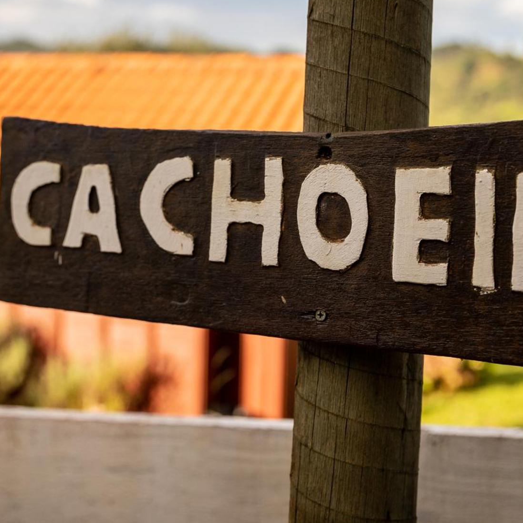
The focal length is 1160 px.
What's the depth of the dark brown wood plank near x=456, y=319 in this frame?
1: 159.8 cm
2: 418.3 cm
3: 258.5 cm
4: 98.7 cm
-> 4: 98.7 cm
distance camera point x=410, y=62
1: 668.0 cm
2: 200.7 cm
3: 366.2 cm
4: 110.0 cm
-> 4: 110.0 cm
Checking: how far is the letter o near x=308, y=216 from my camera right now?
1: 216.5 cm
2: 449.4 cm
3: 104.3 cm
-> 3: 104.3 cm
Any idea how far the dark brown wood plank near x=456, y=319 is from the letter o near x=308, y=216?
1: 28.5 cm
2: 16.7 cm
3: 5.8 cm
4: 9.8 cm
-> 2: 16.7 cm
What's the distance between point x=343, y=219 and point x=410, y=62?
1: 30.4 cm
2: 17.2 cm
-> 2: 17.2 cm
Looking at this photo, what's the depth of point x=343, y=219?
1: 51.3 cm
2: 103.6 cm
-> 2: 103.6 cm
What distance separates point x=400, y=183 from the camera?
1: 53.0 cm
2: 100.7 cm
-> 2: 100.7 cm
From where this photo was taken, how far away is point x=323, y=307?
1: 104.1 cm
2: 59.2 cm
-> 1: 104.1 cm
